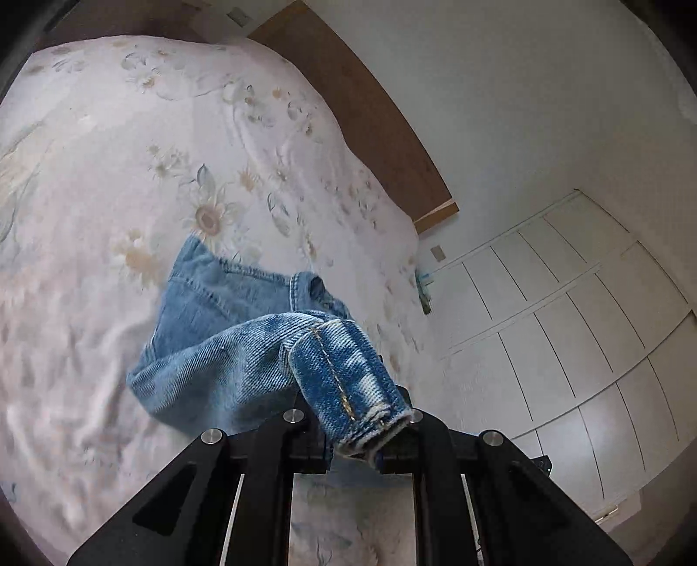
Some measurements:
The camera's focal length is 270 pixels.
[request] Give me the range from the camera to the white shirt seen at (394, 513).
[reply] This photo doesn't show any white shirt.
[request] How far do you reckon the surface at (333, 157) is from the surface at (424, 278)?
[reply] A straight line from the surface at (333, 157) to the surface at (424, 278) would be 5.0 feet long.
[request] depth of the surface at (548, 151)
[reply] The camera depth at the surface at (548, 151) is 4.9 feet.
[request] At which pixel can you see any white closet doors, and how far away, in feet?
[reply] (566, 327), 4.5 feet
